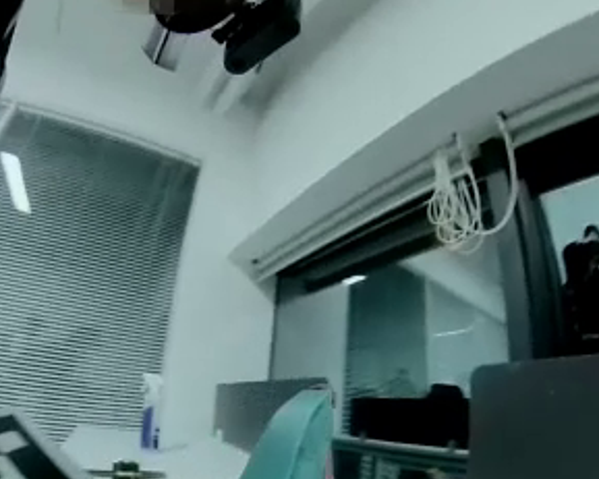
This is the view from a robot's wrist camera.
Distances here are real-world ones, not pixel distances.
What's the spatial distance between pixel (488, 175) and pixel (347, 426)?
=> approx. 135 cm
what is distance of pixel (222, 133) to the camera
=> approx. 217 cm
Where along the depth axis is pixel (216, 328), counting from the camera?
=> approx. 163 cm
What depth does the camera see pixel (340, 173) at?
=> approx. 119 cm
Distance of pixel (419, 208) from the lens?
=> approx. 122 cm
